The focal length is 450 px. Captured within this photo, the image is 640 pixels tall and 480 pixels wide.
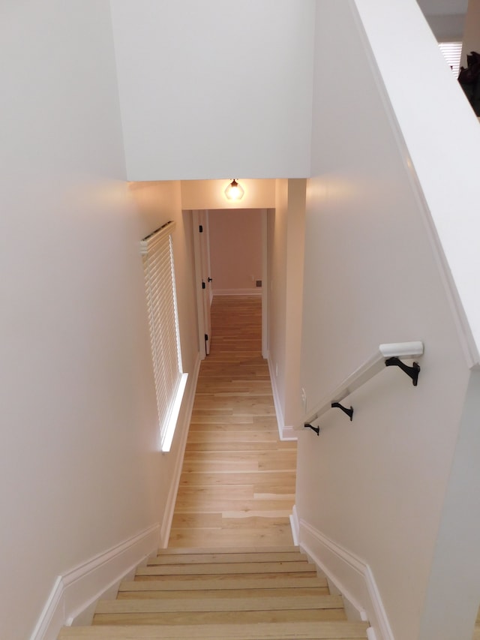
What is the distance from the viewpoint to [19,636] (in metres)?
1.21

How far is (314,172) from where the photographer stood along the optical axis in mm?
2211

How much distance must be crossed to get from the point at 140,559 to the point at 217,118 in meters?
2.42

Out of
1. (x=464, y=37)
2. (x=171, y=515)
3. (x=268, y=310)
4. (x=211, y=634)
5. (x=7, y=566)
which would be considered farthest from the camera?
(x=268, y=310)

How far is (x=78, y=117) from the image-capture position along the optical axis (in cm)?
162

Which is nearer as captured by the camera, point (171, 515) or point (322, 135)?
point (322, 135)

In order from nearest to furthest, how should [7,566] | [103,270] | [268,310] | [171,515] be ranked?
[7,566] → [103,270] → [171,515] → [268,310]

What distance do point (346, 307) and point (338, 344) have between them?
0.68ft

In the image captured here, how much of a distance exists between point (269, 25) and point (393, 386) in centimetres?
181

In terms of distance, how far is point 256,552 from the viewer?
285 cm

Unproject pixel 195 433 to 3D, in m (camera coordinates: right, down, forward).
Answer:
(-0.46, 1.16, 4.67)

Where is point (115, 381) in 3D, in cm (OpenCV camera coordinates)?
(-57, 28, 206)

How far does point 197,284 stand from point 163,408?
274cm

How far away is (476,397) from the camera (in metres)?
0.84

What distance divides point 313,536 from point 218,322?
5.30m

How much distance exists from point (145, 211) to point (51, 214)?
1504 millimetres

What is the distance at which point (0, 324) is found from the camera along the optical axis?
1.09 m

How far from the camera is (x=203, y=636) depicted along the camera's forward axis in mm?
1506

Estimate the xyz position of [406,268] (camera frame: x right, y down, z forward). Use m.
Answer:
(0.40, -0.12, 1.08)

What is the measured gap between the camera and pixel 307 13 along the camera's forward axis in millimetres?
2096

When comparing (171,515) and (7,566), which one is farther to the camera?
(171,515)

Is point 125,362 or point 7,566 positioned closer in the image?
point 7,566

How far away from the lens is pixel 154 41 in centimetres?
213
